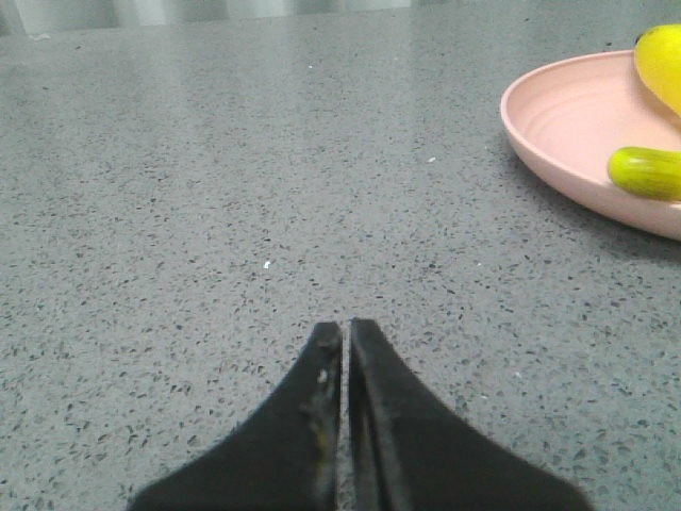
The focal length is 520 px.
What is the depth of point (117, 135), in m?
0.35
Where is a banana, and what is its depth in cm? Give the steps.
Position in the image: (646, 171)
Edge pixels: (642, 197), (648, 148)
Span in the image = √((648 - 642)² + (197 - 148)²) = 49 px
Actual span ≈ 1.7 cm
Distance from the camera = focal length · actual span / span in the image = 520 · 1.7 / 49 = 18.0 cm
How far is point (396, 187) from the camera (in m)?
0.27
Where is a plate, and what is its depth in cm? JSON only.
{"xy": [564, 118], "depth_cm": 30.6}
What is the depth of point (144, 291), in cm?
21.4
